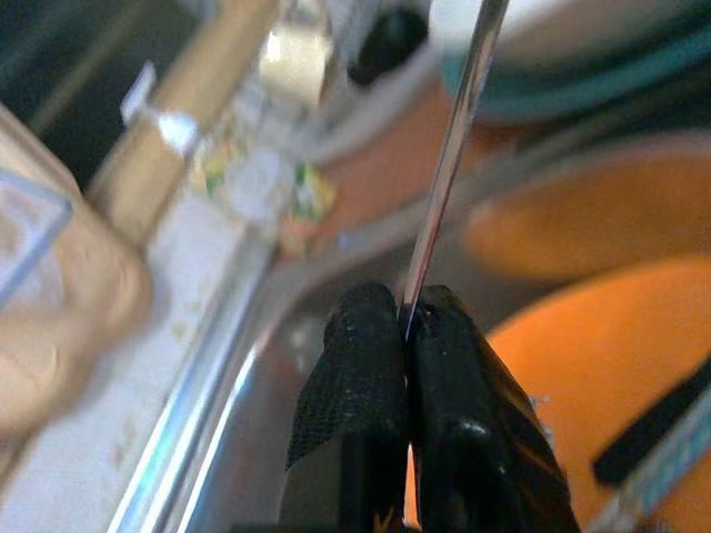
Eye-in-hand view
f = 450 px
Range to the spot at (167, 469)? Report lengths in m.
0.382
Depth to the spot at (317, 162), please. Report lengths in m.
0.479
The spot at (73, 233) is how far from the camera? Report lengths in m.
0.397
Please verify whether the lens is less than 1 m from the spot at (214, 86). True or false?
true
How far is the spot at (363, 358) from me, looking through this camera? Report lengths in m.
0.068
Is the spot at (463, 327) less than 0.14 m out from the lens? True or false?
true
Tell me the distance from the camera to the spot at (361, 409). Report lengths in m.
0.060
